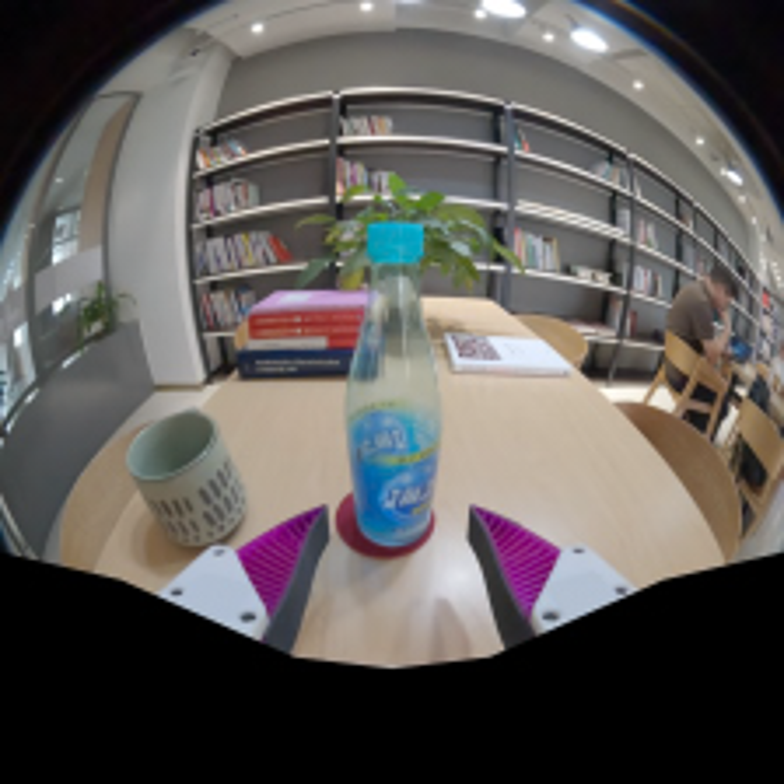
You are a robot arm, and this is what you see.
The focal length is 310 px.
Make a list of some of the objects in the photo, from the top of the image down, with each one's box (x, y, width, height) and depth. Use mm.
green potted plant: [298, 175, 227, 115], 571 mm
plastic bottle: [346, 224, 95, 326], 166 mm
book: [266, 234, 28, 28], 1837 mm
book: [542, 238, 18, 35], 1756 mm
book: [252, 290, 119, 28], 494 mm
book: [256, 308, 108, 21], 472 mm
wooden chair: [514, 315, 74, 53], 959 mm
book: [248, 322, 112, 21], 482 mm
book: [444, 332, 126, 46], 552 mm
book: [234, 346, 120, 32], 488 mm
green ceramic cup: [126, 410, 119, 136], 247 mm
red round coaster: [336, 494, 98, 66], 236 mm

